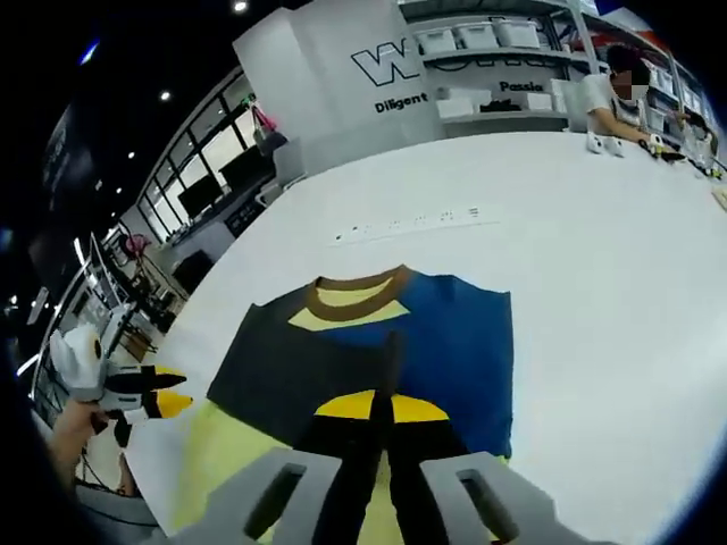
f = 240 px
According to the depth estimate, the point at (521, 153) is 45.5 centimetres from the camera.
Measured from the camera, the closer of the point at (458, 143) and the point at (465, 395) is the point at (465, 395).
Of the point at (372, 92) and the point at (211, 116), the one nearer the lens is the point at (372, 92).
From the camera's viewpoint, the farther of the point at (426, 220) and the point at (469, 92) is the point at (469, 92).
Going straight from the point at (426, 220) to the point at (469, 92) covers 193.9 centimetres.
